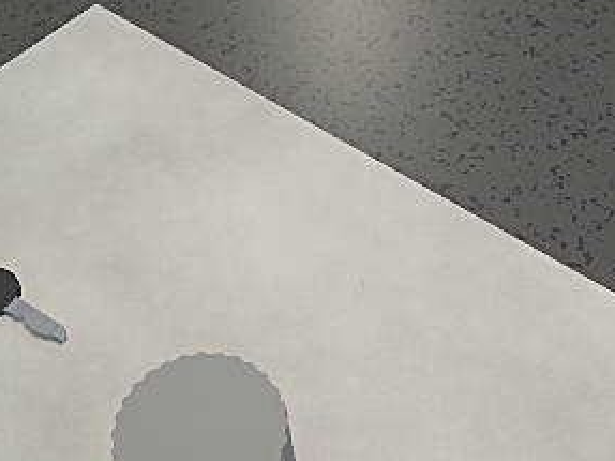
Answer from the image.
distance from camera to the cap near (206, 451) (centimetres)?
21.2 centimeters
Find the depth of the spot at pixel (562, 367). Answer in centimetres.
25.1 centimeters
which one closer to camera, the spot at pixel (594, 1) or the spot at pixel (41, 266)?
the spot at pixel (41, 266)
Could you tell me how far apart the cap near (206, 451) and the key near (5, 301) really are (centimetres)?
10.1 centimeters
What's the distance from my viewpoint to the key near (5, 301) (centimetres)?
27.5 centimeters
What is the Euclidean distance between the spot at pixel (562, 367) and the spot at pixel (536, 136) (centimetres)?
9.5 centimeters
